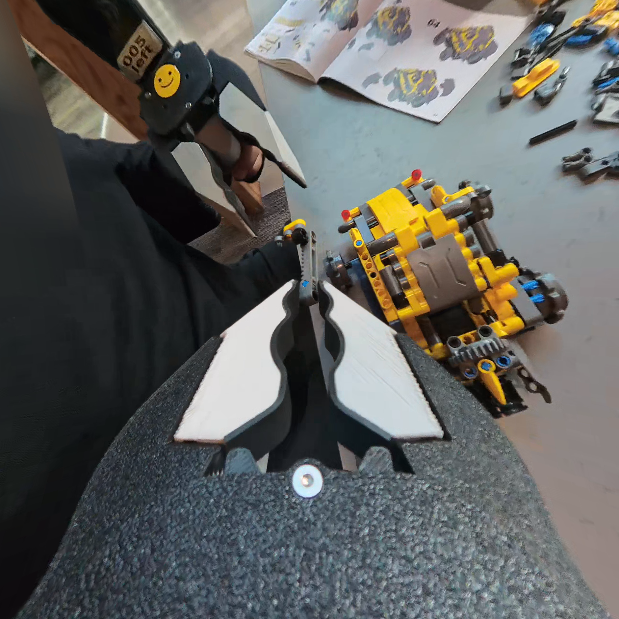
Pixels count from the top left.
Is the surface at 194,255 at a shallower depth than the surface at 615,565? Return a boolean.
Answer:
false
How much is the distance from the surface at 194,255 to the surface at 302,436, in metres?
Answer:
0.238 metres
Along the viewing direction, how far away is the surface at 97,156, in metres?
Answer:
0.302 metres
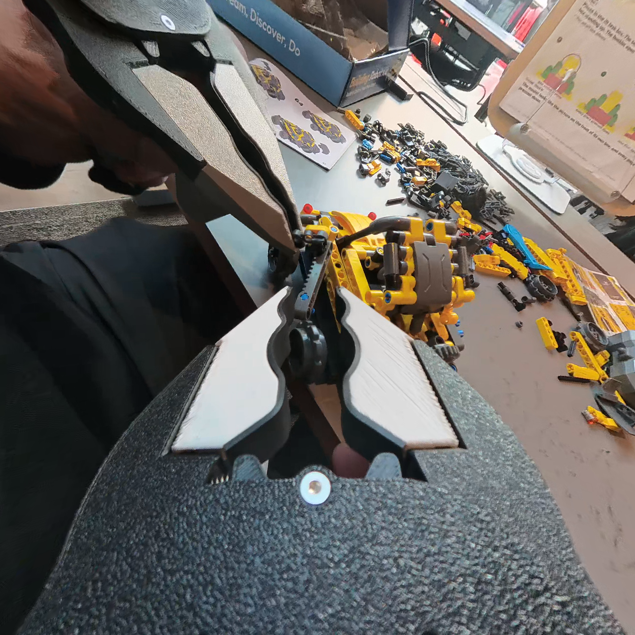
Is the surface at 233,436 at a shallower depth than the surface at 137,143? Return a boolean.
Answer:
true
How much is the distance from the surface at 314,236 to the surface at 524,56, in metres?
Answer:
0.558 metres
Along the viewing direction, how far away is the surface at 391,140, in metres?
Answer:
0.419 metres
